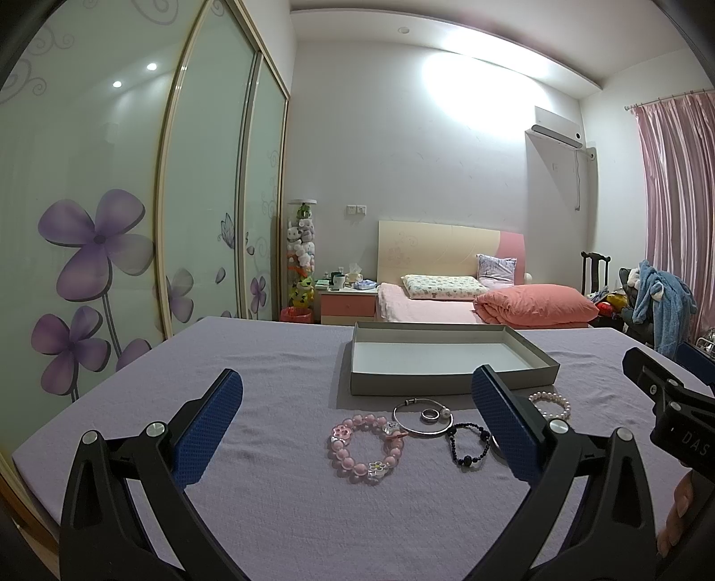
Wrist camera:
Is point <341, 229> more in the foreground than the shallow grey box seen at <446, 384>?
no
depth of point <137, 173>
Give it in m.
approximately 0.582 m
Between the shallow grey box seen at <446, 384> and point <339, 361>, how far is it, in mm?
approximately 176 mm
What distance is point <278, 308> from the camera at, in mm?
approximately 2399 mm
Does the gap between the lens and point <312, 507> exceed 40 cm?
no
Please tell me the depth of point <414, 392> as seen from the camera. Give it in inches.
approximately 13.1 in
